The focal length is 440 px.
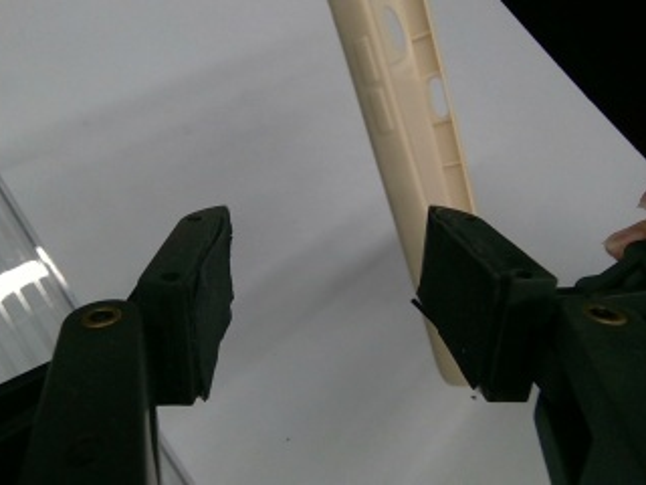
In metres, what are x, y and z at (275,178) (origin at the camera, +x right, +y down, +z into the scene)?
(-0.034, -0.045, 0.311)

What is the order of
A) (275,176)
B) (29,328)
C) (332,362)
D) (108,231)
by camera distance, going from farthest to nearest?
(275,176)
(332,362)
(108,231)
(29,328)

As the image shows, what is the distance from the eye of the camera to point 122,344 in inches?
2.55

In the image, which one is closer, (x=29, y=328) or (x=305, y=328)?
(x=29, y=328)

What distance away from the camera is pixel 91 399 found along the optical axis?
55 millimetres

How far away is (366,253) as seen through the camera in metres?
0.317

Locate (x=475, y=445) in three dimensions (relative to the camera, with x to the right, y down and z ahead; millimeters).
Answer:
(101, 135, 295)

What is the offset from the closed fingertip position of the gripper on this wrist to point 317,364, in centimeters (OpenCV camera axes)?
(-0.7, 7.4, 16.2)

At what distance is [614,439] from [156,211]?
0.852 ft

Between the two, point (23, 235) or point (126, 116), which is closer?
point (23, 235)

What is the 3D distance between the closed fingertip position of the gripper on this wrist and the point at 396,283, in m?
0.213

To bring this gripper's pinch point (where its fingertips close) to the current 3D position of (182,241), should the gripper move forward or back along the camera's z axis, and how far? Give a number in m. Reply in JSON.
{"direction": "back", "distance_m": 0.023}

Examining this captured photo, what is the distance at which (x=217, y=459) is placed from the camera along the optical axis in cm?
23.3

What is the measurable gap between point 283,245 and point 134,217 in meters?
0.096

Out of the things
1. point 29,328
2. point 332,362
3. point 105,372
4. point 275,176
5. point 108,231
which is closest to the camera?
point 105,372

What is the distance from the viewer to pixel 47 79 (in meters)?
0.273

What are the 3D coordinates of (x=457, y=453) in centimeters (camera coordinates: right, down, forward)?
(8.7, 13.7, 28.8)

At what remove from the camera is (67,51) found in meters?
0.285

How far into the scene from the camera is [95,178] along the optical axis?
0.858 ft

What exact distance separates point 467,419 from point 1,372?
0.914ft

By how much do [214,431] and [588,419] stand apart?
0.215 meters

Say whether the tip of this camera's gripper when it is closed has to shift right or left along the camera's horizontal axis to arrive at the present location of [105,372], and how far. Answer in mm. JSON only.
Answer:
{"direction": "left", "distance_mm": 34}

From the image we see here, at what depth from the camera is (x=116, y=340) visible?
0.066 m

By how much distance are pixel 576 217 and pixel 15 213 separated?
0.450m

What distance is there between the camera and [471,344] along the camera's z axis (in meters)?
0.087

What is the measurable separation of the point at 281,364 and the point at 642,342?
219 mm
